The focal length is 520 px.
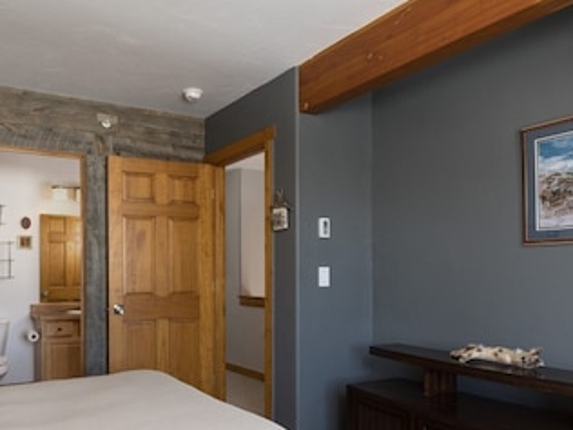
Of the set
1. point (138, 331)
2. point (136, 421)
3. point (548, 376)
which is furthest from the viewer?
point (138, 331)

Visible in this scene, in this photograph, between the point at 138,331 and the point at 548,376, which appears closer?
the point at 548,376

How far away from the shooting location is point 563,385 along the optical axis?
226 centimetres

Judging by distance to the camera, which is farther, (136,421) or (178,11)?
(178,11)

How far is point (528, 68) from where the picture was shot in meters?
2.97

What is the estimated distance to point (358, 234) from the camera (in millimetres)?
3751

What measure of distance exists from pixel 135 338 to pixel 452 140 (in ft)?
8.65

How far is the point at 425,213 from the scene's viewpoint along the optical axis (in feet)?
11.3

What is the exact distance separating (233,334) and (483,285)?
4.06 m

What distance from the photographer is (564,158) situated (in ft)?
9.05

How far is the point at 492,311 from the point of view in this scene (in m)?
3.02

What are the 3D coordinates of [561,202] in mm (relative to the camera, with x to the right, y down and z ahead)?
(1333, -45, 2750)

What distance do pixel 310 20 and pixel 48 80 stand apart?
1.91 m

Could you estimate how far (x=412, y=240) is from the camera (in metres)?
3.51

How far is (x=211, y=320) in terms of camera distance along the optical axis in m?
4.24

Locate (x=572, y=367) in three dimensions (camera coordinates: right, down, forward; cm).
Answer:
(136, 75, 262)

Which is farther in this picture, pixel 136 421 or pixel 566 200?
pixel 566 200

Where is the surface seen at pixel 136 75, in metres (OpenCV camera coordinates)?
(-1.02, -0.93, 3.55)

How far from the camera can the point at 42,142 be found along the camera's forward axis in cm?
378

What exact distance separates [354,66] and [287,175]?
820 millimetres

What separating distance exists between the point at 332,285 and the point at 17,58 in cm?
250

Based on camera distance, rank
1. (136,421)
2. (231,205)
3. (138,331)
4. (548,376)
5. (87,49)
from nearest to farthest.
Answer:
(136,421)
(548,376)
(87,49)
(138,331)
(231,205)

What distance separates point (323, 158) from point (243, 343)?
3.44 meters
